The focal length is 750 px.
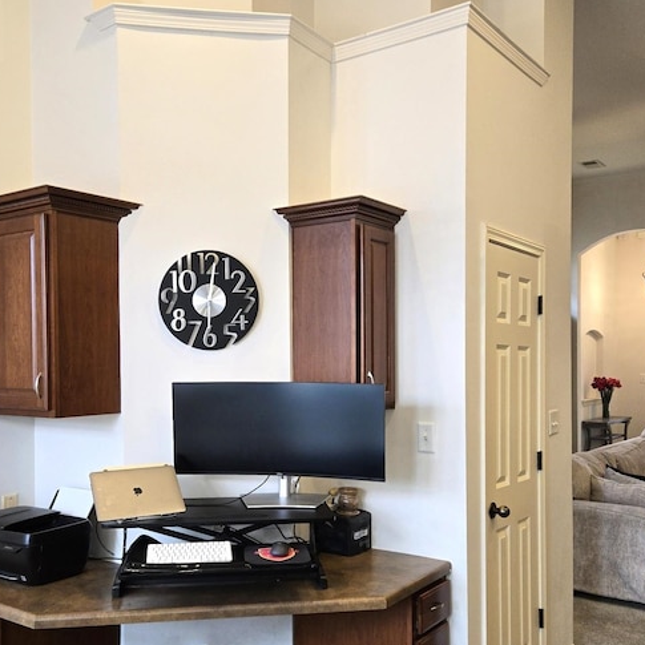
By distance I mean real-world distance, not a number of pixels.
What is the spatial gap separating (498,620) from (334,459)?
1.01 meters

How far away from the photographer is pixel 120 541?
109 inches

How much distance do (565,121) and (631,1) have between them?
105 cm

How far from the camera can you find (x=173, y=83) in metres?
2.89

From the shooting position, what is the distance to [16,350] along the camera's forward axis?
2672 mm

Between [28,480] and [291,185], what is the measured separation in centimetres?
160

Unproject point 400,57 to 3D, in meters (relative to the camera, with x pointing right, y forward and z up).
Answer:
(0.31, 3.04, 1.05)

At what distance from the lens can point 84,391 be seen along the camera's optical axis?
2.69 m

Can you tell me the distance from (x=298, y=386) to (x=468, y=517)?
812 millimetres

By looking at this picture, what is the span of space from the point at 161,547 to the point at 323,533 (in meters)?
0.69

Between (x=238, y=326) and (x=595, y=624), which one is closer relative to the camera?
(x=238, y=326)

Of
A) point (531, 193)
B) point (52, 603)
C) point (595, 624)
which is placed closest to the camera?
point (52, 603)

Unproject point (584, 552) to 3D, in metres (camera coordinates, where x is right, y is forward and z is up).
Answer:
(1.61, 4.62, -1.42)

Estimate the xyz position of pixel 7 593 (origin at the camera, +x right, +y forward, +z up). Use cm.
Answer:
(-102, 236, -88)

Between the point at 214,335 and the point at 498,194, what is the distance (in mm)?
1282

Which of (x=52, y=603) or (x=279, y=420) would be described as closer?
(x=52, y=603)

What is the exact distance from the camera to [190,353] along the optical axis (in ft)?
9.42

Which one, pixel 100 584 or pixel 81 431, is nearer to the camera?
pixel 100 584

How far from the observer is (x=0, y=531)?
2.47 metres

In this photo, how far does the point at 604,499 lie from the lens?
4.74m

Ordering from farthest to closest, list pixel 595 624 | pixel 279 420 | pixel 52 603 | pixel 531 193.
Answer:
pixel 595 624 → pixel 531 193 → pixel 279 420 → pixel 52 603

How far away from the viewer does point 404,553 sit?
9.51 ft

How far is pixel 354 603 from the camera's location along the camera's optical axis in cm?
236
